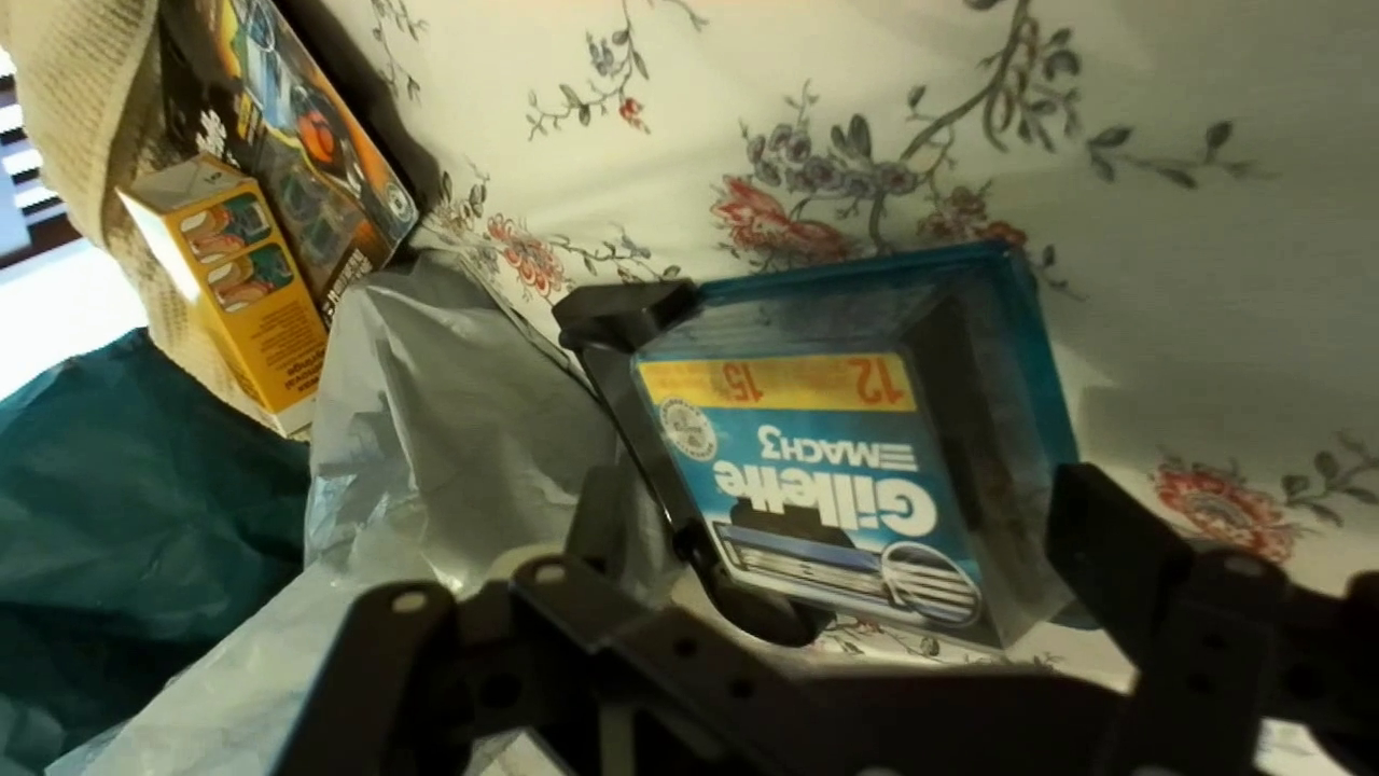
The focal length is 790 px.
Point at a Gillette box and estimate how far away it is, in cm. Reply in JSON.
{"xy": [849, 389], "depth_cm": 16.1}
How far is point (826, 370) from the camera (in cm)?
16.2
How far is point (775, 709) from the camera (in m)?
0.08
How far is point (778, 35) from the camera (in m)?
0.16
